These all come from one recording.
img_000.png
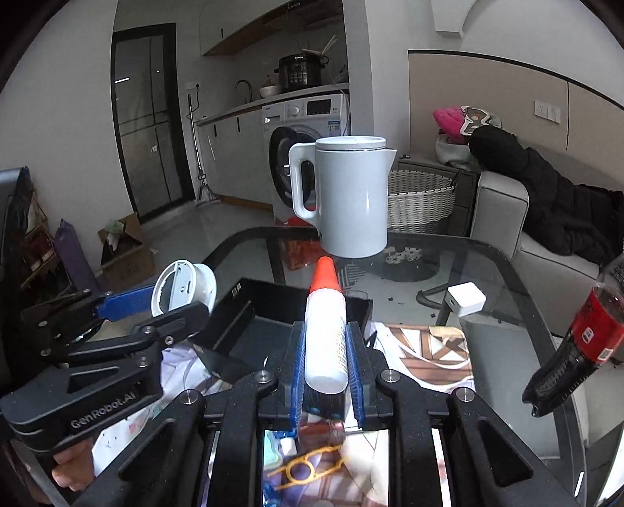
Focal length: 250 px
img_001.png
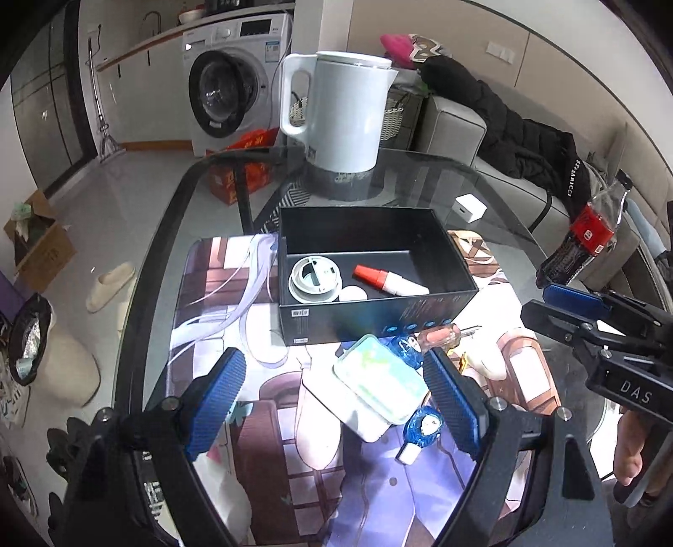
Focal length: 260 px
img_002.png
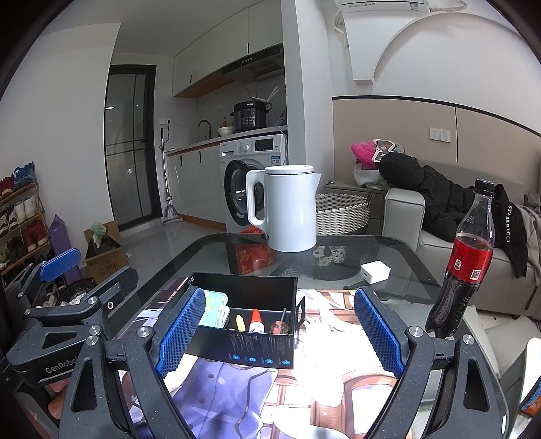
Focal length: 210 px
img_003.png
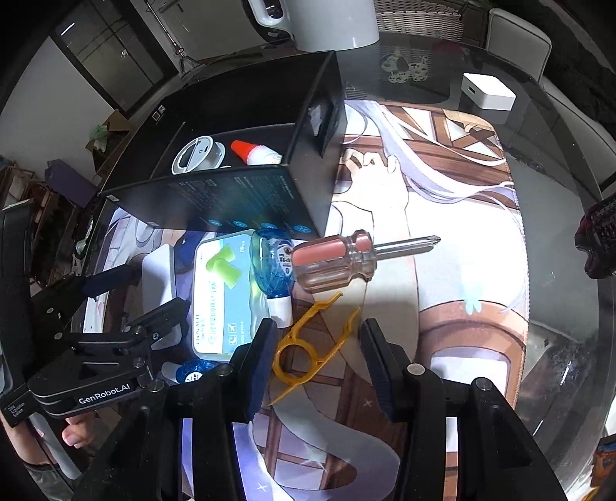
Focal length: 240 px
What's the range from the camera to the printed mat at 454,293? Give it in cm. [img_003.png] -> 12.4
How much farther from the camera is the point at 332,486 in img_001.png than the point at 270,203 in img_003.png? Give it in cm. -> 5.2
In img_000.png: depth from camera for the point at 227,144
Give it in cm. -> 192.8
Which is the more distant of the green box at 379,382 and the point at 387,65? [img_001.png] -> point at 387,65
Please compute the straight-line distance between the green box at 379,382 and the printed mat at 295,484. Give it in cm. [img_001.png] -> 11.5
